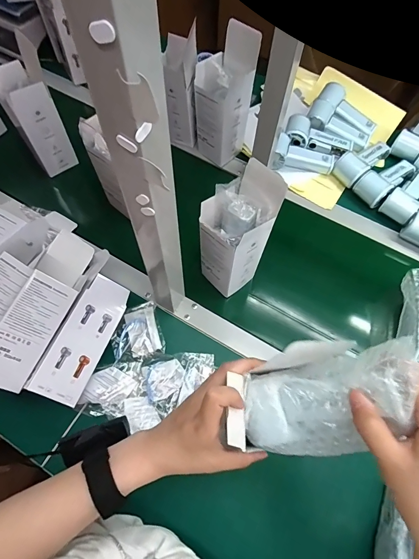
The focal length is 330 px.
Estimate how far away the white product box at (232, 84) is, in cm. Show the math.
Edge pixels: (235, 19), (210, 161)
Physical size ≈ 28.1 cm
Size in the image = √((235 - 210)² + (161 - 19)²) = 144 px
Depth = focal length × physical size / size in the image = 330 × 28.1 / 144 = 64.4 cm
